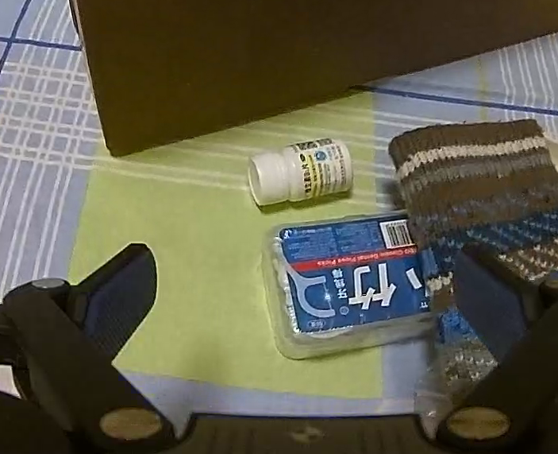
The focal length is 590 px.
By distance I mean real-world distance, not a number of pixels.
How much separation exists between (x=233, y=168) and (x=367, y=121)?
81 mm

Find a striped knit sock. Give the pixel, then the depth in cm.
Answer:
[487, 210], 24.6 cm

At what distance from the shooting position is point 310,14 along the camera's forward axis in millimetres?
247

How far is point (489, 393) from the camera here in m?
0.07

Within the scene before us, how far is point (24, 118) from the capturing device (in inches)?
11.60

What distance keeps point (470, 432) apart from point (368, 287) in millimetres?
187

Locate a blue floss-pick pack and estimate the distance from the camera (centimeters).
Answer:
[348, 292], 24.6 centimeters

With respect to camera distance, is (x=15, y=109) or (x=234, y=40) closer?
(x=234, y=40)

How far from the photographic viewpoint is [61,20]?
323 millimetres

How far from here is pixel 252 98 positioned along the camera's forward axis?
11.53 inches

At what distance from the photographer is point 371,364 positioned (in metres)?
0.27

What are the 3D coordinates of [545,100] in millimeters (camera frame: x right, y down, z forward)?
(170, -75, 342)

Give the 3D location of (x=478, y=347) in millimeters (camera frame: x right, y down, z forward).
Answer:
(78, 51, 225)

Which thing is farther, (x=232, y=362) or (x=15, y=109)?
(x=15, y=109)

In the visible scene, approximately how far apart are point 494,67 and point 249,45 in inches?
7.09

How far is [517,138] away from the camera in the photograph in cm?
27.1

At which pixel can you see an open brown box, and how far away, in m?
[321,50], 0.278 m

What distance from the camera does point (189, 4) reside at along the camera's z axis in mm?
214

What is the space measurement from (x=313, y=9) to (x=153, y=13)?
0.07m

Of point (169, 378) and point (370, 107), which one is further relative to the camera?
point (370, 107)

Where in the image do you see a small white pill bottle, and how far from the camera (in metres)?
(300, 168), 0.276 metres
